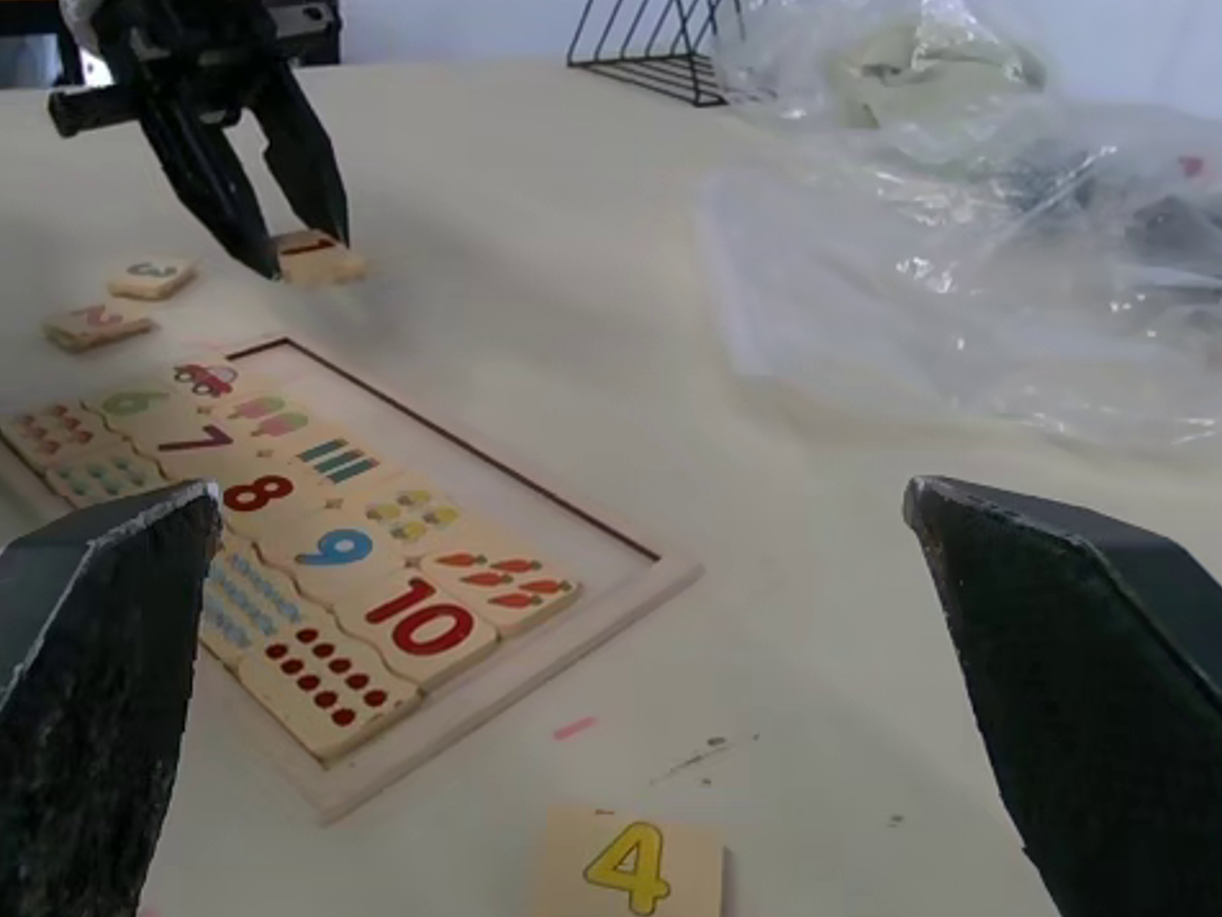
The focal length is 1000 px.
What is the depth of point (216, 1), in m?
0.332
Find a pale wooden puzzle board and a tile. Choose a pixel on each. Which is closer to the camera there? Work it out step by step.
Pale wooden puzzle board: pixel (627, 571), depth ≈ 27.3 cm
Tile: pixel (632, 879), depth ≈ 18.7 cm
Comparison: 18.7 < 27.3
Closer to the camera: tile
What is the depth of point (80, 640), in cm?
7.0
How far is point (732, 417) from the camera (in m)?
0.349
